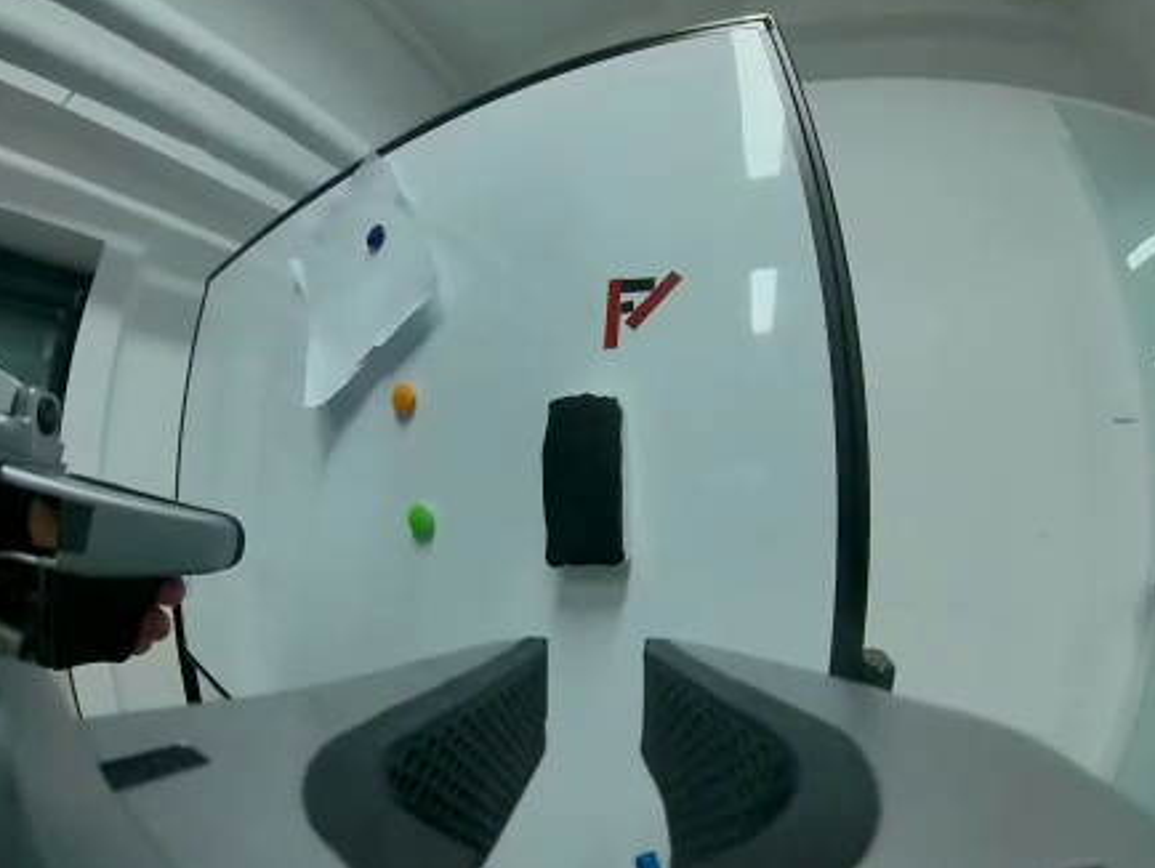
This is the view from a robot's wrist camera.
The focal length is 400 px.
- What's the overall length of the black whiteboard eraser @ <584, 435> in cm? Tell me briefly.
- About 11.0 centimeters, I think.
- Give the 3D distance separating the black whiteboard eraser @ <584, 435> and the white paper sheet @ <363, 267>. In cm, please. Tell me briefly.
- ~38.4 centimeters
